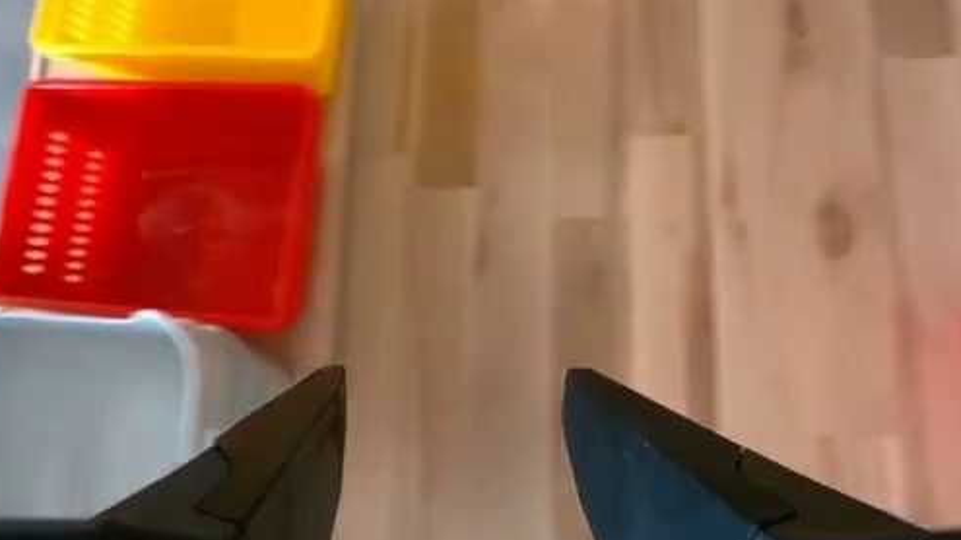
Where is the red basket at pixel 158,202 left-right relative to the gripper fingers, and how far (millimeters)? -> Left by 164 millimeters.
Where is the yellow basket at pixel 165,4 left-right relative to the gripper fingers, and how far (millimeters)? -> Left by 170 millimeters.
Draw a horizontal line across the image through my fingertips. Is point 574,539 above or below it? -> Below.
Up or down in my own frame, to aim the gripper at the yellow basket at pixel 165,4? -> Up.
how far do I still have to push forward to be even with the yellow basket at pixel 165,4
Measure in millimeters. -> Approx. 345 millimeters.
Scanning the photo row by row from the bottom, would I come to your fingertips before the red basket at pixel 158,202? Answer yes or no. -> Yes.
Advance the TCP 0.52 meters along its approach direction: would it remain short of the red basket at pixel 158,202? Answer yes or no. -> No.
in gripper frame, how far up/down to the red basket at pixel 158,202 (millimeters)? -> Down by 25 millimeters.
